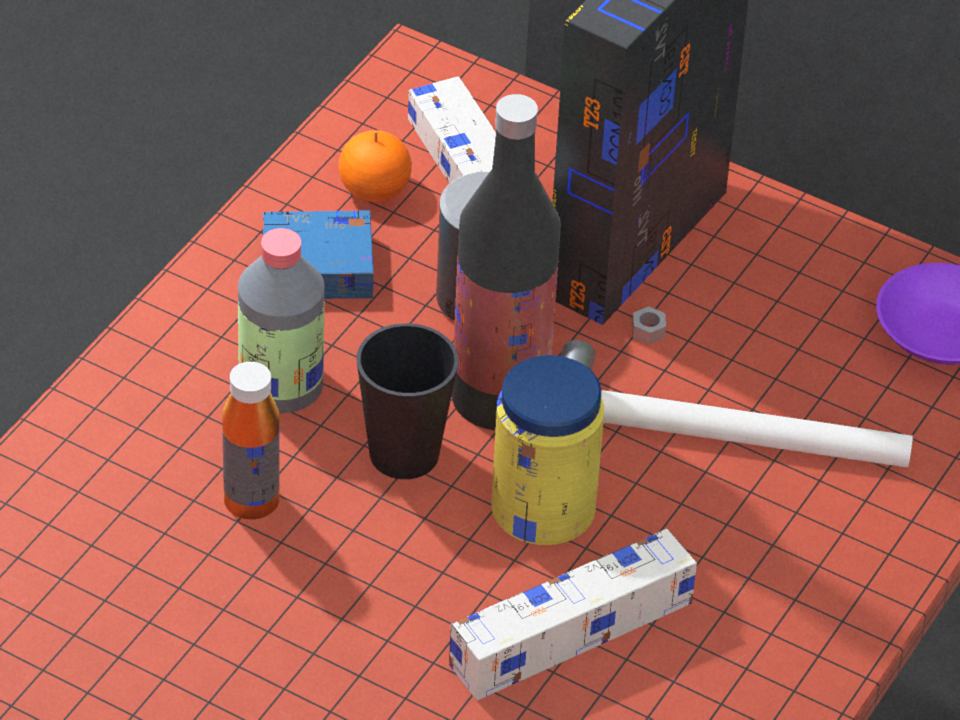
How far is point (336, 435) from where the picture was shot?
2.85 m

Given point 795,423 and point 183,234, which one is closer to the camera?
point 795,423

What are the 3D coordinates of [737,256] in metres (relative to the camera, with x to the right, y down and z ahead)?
(0.210, -0.084, 3.001)

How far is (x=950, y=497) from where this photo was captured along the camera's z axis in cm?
282.3

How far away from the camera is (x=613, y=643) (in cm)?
270.8

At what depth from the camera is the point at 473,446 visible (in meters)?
2.84

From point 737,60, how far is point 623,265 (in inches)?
7.47

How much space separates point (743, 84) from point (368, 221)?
0.56 meters

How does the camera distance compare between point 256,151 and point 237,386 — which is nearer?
point 237,386

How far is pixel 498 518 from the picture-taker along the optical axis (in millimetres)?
2774

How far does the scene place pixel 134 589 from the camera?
2727 millimetres

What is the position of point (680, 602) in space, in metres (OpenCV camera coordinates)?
(0.149, 0.180, 2.728)

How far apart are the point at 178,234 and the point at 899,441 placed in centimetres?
132.8

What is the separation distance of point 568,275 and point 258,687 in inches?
18.20

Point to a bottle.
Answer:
[504, 268]

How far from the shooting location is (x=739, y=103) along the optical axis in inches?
134.35

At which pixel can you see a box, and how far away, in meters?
(571, 614), 2.664 meters

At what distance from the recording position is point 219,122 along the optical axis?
4.10 meters

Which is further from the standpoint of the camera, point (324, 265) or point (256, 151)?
point (256, 151)
